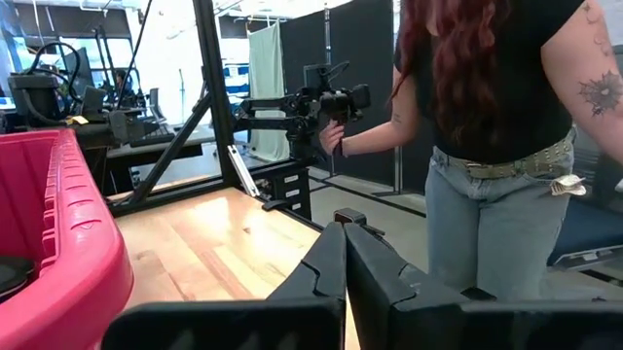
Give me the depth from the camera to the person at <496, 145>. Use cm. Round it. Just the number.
68
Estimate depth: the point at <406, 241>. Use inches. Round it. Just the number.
85
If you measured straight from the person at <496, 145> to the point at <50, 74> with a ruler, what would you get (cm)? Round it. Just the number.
87
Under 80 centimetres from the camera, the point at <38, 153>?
Yes.
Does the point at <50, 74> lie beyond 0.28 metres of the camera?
Yes.
